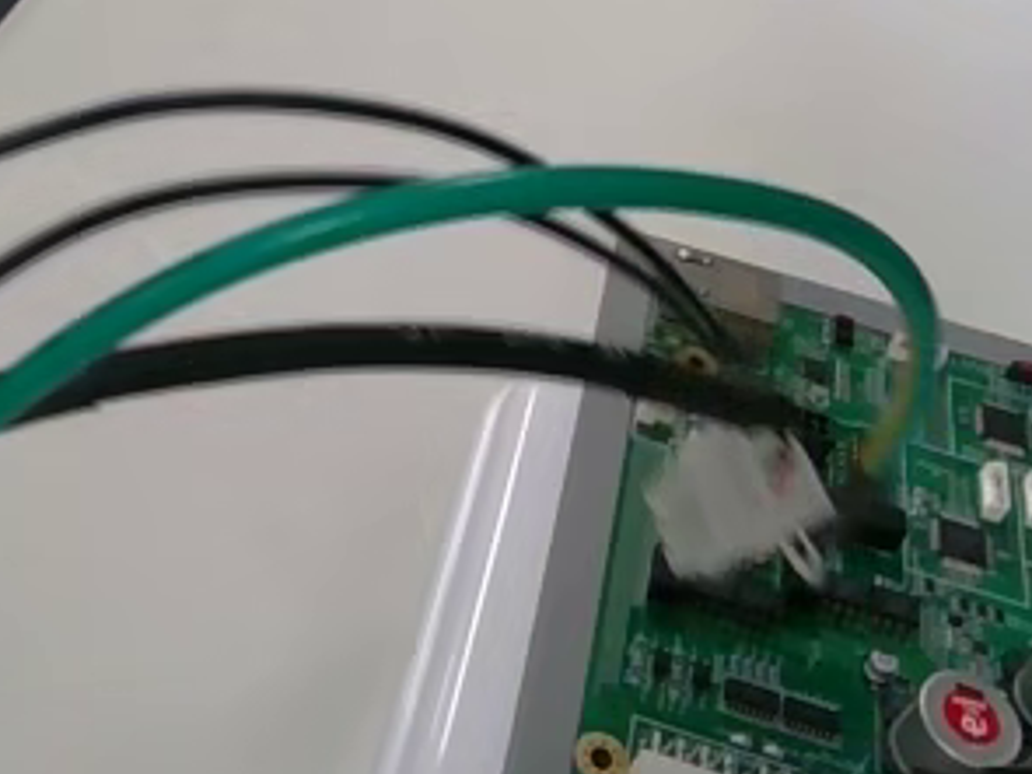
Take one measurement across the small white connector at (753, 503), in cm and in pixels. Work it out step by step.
True size ≈ 4.0 cm
Edges: (645, 501), (833, 506)
Size in pixels = √((833 − 645)² + (506 − 501)²) = 188 px
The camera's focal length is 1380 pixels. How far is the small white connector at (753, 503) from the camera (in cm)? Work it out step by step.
Distance from the camera = focal length × true size ÷ size in pixels = 1380 × 4.0 ÷ 188 = 29.4 cm
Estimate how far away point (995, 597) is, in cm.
27.8
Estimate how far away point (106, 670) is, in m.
0.393
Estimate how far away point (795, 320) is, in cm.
32.7
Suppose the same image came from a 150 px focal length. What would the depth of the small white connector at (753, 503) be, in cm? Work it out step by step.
Distance from the camera = focal length × true size ÷ size in pixels = 150 × 4.0 ÷ 188 = 3.2 cm
